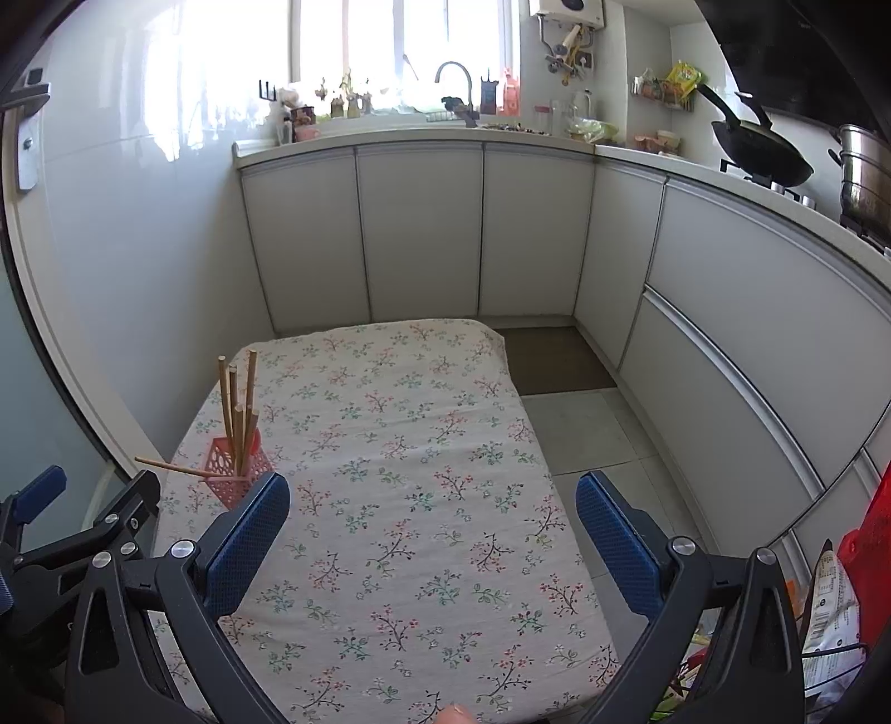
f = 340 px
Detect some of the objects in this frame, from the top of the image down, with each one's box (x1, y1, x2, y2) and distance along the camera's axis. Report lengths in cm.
- pink bottle: [503, 68, 520, 117]; 120.3 cm
- brown floor mat: [496, 327, 616, 395]; 121.6 cm
- wooden chopstick: [240, 409, 259, 477]; 28.8 cm
- pink plastic basket: [203, 430, 274, 510]; 35.8 cm

